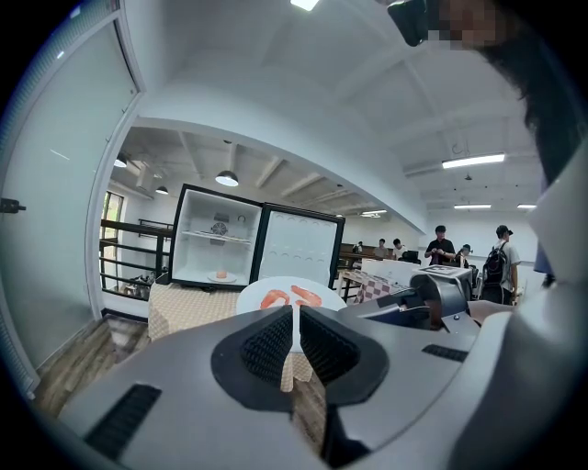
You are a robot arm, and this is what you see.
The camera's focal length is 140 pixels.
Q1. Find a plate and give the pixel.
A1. (292, 296)

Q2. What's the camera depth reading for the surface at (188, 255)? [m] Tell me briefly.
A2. Somewhere near 0.7 m.

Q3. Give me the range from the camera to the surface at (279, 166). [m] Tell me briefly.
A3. Depth: 4.1 m.

